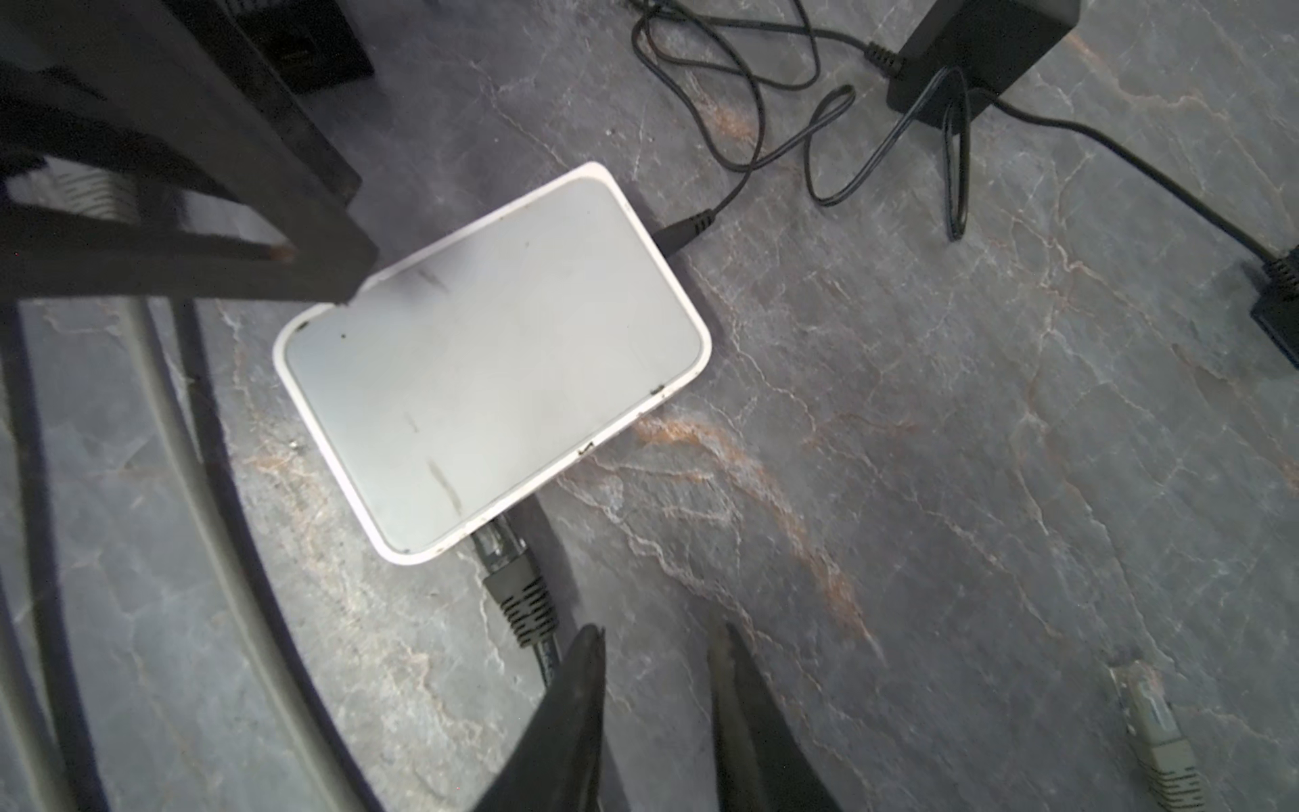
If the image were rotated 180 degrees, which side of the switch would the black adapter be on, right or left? Left
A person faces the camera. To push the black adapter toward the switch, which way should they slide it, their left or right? Right
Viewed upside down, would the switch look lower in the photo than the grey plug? Yes
